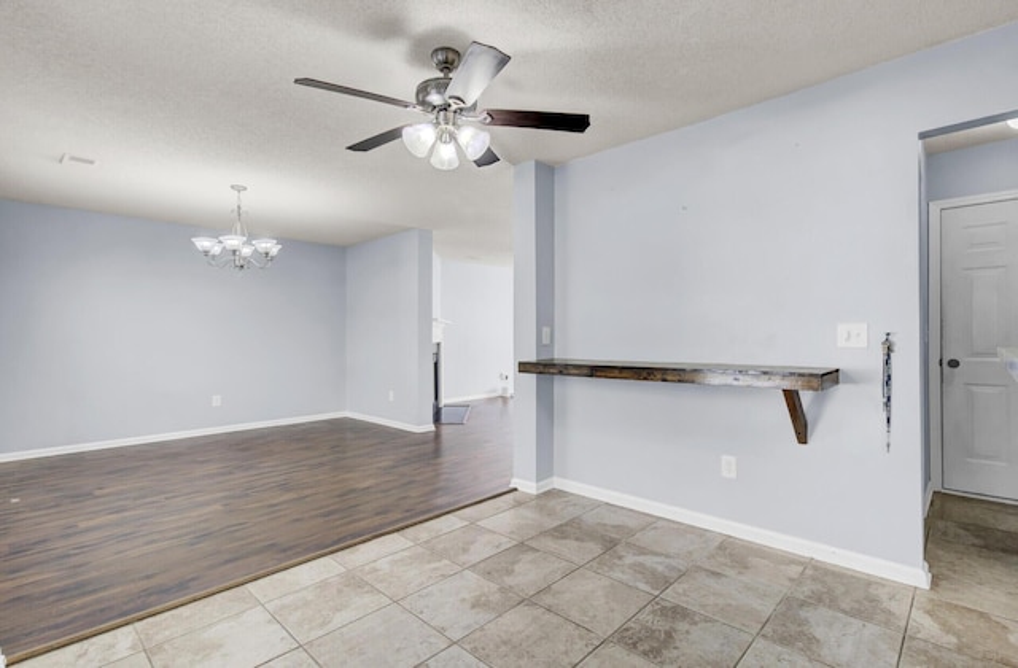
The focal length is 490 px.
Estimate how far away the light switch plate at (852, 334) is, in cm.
237.5
